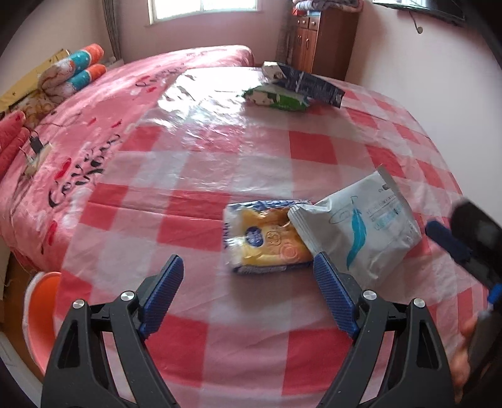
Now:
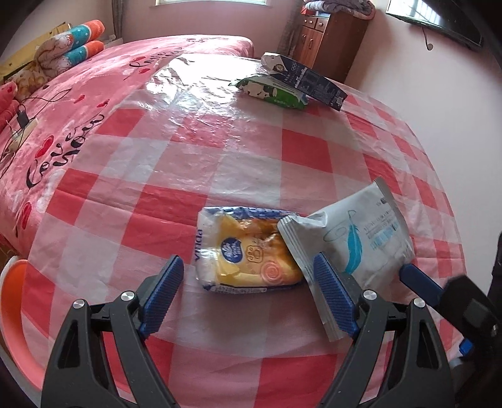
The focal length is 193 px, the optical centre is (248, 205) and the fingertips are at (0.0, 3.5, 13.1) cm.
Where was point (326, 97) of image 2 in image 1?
[325, 96]
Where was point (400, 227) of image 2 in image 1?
[404, 210]
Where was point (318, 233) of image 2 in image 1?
[324, 217]
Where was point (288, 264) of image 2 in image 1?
[303, 244]
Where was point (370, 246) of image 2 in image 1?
[373, 227]
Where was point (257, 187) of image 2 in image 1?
[272, 183]
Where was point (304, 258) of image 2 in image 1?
[312, 240]
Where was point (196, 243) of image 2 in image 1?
[223, 234]
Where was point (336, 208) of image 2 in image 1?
[340, 195]
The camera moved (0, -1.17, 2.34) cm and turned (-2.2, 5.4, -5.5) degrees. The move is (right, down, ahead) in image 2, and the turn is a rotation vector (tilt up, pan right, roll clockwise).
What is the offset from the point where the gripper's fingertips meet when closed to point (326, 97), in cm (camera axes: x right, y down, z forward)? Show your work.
Same point in image 1: (325, 96)
Lens distortion: too large to triangulate
Depth by eye ≈ 23.3 cm
Right of the camera ≈ 11.4 cm
Down from the camera ≈ -15.7 cm
From the fingertips = (right, down, depth) − fingertips = (11.4, -15.7, 23.3) − (0.0, 3.5, 13.1) = (11.4, -19.2, 10.2) cm
Between the fingers? no
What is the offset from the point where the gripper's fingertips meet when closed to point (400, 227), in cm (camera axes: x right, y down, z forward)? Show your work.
Same point in image 1: (404, 210)
Lens distortion: too large to triangulate
Depth by eye ≈ 13.8 cm
Right of the camera ≈ 14.3 cm
Down from the camera ≈ 2.1 cm
From the fingertips = (right, down, depth) − fingertips = (14.3, 2.1, 13.8) − (0.0, 3.5, 13.1) = (14.3, -1.4, 0.7) cm
Between the fingers? no
